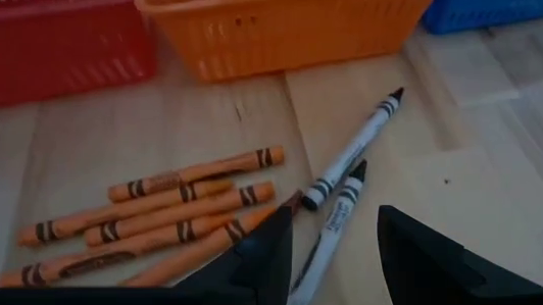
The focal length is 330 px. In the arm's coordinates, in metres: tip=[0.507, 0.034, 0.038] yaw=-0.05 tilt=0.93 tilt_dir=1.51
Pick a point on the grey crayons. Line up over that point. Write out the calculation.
Grey crayons: at (356, 152)
Spot straight below the gripper: (326, 254)
Offset right in the picture ≈ 0.016 m
Offset up in the picture ≈ 0.051 m
Picture right, in the arm's axes = (cos(yaw), sin(yaw)) = (cos(-0.05), sin(-0.05)) = (0.999, -0.050)
Picture up, in the arm's axes = (-sin(yaw), cos(yaw)) = (0.050, 0.999)
Move = offset right × picture right + offset up × picture up = 0.016 × (0.999, -0.050) + 0.051 × (0.050, 0.999) = (0.019, 0.050) m
Target = tip + move = (0.507, 0.034) + (0.019, 0.050) = (0.526, 0.084) m
Length of the move = √(0.019² + 0.050²) = 0.053 m
Lined up before the move (within 0.02 m)? 0.053 ≥ 0.02, so no
